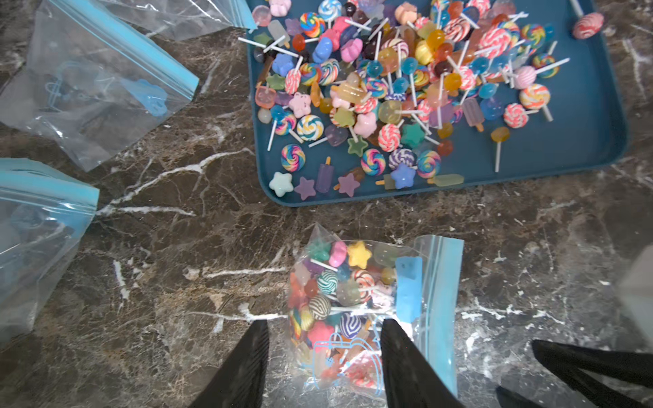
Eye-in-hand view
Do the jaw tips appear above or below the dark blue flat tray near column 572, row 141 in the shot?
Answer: The jaw tips appear below the dark blue flat tray near column 572, row 141 in the shot.
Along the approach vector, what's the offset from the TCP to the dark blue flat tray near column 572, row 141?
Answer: It's 0.179 metres.
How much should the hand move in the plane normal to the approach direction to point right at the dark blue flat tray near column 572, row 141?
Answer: About 0.262 metres to the right and 0.035 metres up.
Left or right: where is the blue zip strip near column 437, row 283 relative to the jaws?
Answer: Right.
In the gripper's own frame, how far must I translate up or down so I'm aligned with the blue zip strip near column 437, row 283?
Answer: The gripper's vertical error to the blue zip strip near column 437, row 283, expressed in its own frame, is 0.043 metres down.
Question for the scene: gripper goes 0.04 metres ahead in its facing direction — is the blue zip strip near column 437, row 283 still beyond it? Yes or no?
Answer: yes
